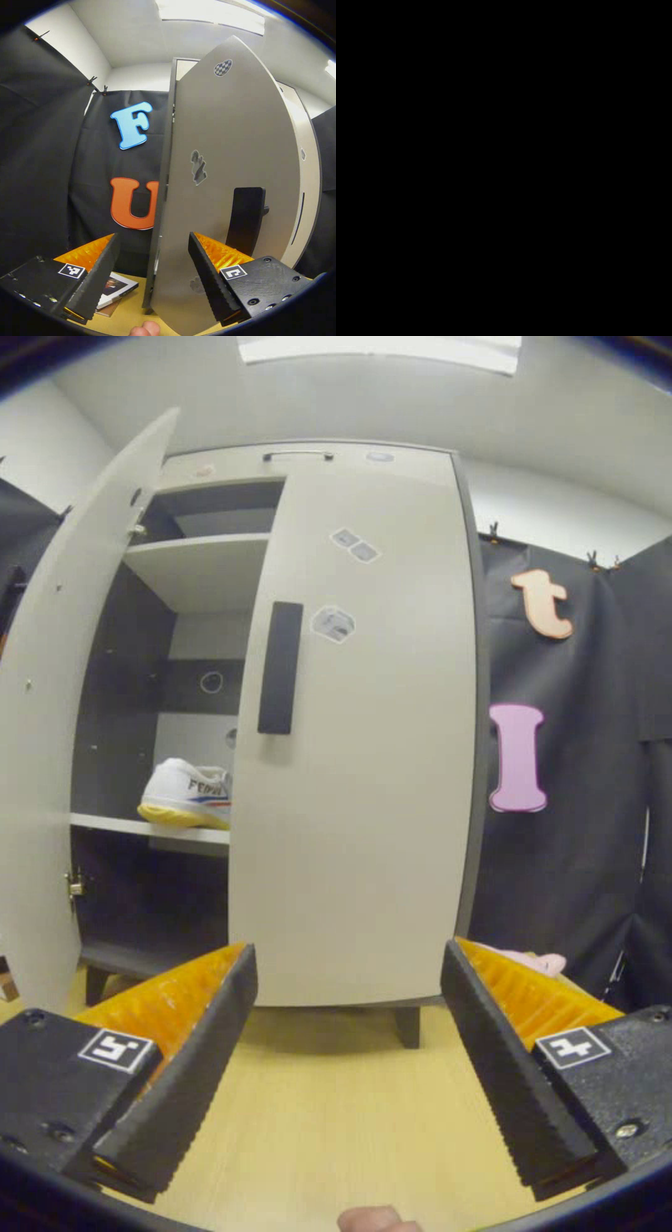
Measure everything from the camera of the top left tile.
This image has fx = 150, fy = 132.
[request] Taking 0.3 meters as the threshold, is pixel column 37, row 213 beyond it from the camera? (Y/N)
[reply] Y
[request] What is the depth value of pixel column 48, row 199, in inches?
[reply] 19.6
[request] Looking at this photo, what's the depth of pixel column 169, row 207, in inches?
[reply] 11.1
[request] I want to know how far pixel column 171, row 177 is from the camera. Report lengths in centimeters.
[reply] 29.6
